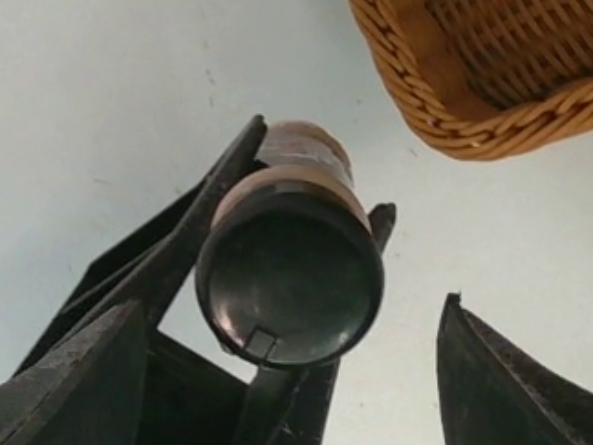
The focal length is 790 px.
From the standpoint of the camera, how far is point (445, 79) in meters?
0.333

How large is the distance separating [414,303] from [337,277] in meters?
0.236

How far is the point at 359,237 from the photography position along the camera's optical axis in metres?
0.166

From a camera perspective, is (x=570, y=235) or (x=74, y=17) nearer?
(x=570, y=235)

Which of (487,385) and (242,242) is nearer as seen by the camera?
(487,385)

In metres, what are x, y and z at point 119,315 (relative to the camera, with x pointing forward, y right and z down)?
(0.134, -0.030, 0.016)

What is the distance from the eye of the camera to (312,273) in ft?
0.549

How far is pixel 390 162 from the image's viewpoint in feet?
1.284

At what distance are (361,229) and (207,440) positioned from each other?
0.090 meters

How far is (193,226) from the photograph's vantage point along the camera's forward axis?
0.200 meters

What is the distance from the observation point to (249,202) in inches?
6.55

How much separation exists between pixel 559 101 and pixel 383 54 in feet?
0.233

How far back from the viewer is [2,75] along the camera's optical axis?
514 mm

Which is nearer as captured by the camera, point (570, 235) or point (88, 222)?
point (570, 235)

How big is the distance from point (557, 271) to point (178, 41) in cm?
23.8

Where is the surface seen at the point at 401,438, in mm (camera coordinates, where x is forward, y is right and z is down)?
(411, 55, 113)

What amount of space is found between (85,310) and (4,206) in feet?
1.110

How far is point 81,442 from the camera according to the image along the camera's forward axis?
0.335 ft

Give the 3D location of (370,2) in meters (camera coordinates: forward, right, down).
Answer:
(0.319, 0.030, -0.088)

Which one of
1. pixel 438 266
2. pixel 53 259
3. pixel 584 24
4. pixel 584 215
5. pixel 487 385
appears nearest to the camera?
pixel 487 385

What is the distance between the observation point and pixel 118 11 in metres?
0.460

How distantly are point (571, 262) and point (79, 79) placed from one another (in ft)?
1.000

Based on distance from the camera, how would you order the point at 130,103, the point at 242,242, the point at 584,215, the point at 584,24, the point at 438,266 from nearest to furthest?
the point at 242,242, the point at 584,24, the point at 584,215, the point at 438,266, the point at 130,103
